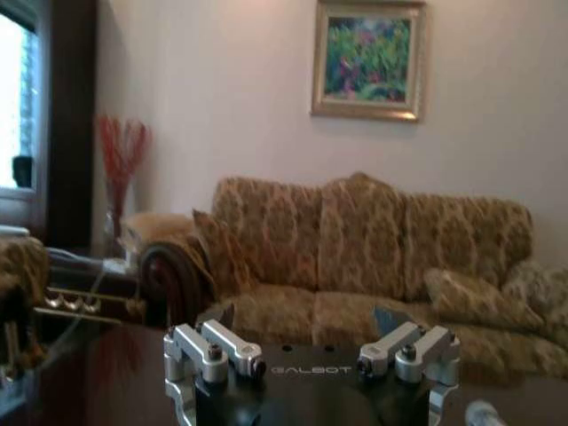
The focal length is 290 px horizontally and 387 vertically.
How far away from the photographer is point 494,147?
205.2 cm

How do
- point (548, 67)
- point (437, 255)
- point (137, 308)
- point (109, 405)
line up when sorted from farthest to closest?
point (548, 67), point (437, 255), point (137, 308), point (109, 405)

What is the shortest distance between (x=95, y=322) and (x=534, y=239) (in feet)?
9.208

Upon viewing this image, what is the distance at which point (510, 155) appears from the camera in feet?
6.688

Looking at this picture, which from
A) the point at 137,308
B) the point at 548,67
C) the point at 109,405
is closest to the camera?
the point at 109,405

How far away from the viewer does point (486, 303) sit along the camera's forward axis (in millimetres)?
1348

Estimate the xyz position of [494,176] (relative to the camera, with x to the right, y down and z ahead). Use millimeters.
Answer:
(1489, -228, 2051)

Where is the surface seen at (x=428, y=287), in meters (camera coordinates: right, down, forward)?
(0.792, 0.291, 1.610)

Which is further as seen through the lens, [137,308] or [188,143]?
[188,143]

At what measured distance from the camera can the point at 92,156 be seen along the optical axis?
2381mm

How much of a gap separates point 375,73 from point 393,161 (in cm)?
50.7

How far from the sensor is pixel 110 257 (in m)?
1.925

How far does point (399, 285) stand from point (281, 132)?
1.184 meters

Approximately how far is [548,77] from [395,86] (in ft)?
3.388

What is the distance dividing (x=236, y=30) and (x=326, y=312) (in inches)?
70.76

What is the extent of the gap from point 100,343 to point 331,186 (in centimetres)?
149.0

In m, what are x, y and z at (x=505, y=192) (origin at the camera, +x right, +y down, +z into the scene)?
(1.558, -0.142, 2.041)

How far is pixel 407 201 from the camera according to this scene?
1.882 meters

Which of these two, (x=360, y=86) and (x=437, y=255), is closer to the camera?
(x=437, y=255)

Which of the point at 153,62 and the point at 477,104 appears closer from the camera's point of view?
the point at 477,104

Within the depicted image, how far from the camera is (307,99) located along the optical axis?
7.244 ft

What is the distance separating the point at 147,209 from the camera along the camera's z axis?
234.3 centimetres

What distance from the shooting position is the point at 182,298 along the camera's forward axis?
1.358 m
